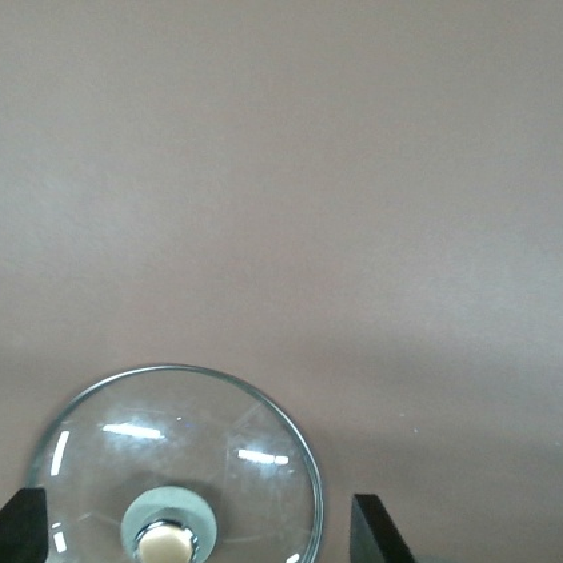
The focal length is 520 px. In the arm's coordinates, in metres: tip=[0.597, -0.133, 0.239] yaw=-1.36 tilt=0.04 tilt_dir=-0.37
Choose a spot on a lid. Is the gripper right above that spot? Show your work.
Lid: pixel (174, 500)
Where the gripper would land: (213, 388)
Gap right in the image ≈ -0.029 m
Gap up in the image ≈ -0.076 m
Image right, in the arm's axes = (cos(yaw), sin(yaw)) = (cos(-1.36), sin(-1.36)) = (0.209, -0.978)
Image up, in the arm's axes = (-sin(yaw), cos(yaw)) = (0.978, 0.209)
Move = gap right × image right + gap up × image up = -0.029 × (0.209, -0.978) + (-0.076) × (0.978, 0.209) = (-0.080, 0.012) m
Goal = tip + move = (0.597, -0.133) + (-0.080, 0.012) = (0.517, -0.121) m
Length of the move = √((-0.080)² + 0.012²) = 0.081 m
Lined up (within 0.02 m)? 0.081 ≥ 0.02, so no
